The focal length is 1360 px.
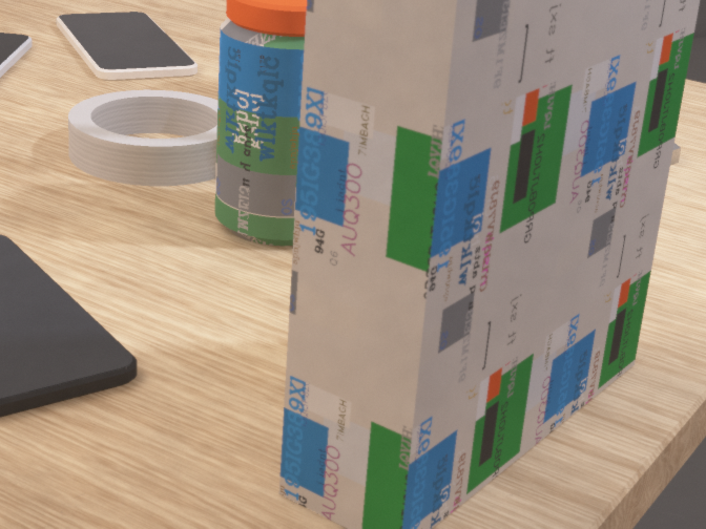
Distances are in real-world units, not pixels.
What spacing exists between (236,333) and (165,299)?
4.6 cm

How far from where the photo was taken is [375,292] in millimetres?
444

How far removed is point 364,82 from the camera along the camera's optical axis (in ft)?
1.38

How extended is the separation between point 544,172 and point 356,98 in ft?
0.28

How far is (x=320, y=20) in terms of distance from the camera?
1.389 ft

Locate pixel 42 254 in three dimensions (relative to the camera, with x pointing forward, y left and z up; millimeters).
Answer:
(677, 155, 5)

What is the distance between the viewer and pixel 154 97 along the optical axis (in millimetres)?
838

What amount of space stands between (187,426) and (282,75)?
0.20m

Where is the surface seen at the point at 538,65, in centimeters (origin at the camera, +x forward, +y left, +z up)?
(44.6, -6.1, 6.5)

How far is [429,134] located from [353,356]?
8.8 centimetres

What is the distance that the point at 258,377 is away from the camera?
1.906 feet

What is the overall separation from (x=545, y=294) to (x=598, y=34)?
9.9 cm

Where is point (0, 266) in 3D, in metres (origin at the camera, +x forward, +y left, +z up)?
(0.643, 0.167, -0.001)

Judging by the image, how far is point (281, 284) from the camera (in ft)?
2.18

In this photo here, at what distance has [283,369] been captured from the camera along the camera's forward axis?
23.16 inches

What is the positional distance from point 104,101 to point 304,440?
39.8 cm

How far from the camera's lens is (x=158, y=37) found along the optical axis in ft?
3.33

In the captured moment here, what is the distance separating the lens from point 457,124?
414 millimetres
